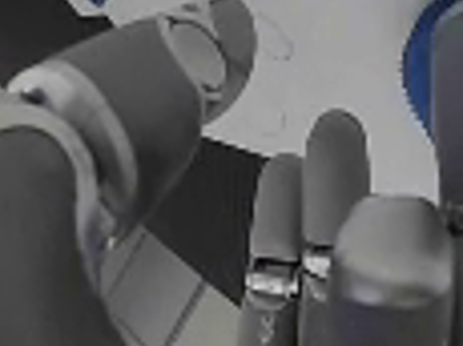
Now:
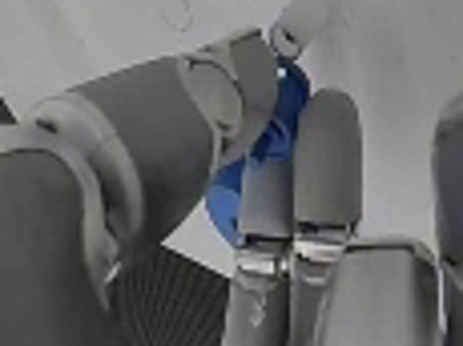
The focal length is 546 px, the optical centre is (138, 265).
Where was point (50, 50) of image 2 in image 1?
out of view
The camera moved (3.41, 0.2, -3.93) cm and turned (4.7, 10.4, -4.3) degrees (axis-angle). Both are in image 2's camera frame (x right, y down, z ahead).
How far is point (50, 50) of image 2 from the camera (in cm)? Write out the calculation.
Match in image 1: out of view, so can't triangulate
Depth by eye ≈ 24.1 cm
